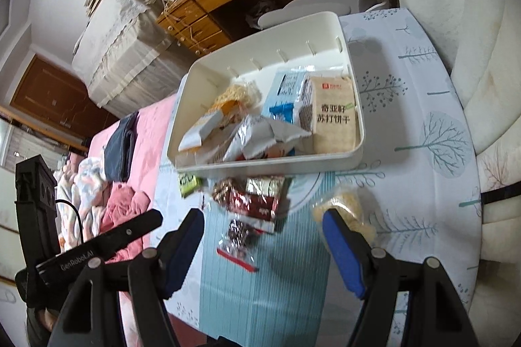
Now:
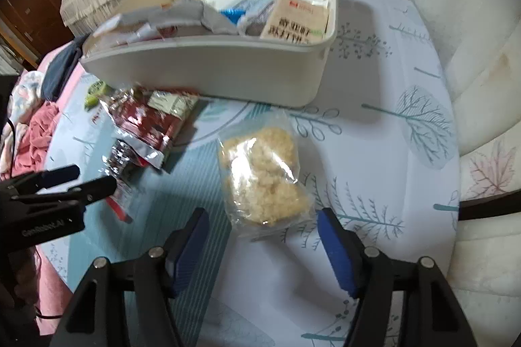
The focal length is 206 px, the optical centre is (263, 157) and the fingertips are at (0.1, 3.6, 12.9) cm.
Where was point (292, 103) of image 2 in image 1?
[349, 167]
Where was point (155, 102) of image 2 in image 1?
[254, 190]
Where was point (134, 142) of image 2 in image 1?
[248, 220]
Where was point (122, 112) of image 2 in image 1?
[230, 201]
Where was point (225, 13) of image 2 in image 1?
[278, 109]
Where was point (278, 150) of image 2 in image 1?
[349, 207]
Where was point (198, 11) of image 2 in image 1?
[268, 129]
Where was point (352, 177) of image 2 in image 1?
[398, 205]
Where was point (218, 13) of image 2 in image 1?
[279, 120]
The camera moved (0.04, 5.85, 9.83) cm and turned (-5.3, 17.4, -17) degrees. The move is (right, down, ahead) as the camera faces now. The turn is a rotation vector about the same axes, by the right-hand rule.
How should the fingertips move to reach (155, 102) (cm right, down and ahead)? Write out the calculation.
Match in image 1: (254, 190)
Lens distortion: too large to triangulate
Estimated depth ~ 20.1 cm
Right of the camera ~ -12.0 cm
Down from the camera ~ -6.1 cm
Offset = (right, down, depth) - fingertips = (-12.0, -6.1, 20.1) - (0.1, 3.6, 12.9) = (-12.1, -9.7, 7.2) cm
Between the fingers? no
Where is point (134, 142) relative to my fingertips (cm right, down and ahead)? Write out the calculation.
Match in image 1: (248, 220)
Lens distortion: too large to triangulate
Estimated depth ~ 17.8 cm
Right of the camera ~ -13.0 cm
Down from the camera ~ -1.5 cm
Offset = (right, down, depth) - fingertips = (-13.0, -1.5, 17.8) - (0.1, 3.6, 12.9) = (-13.1, -5.1, 4.9) cm
Between the fingers? no
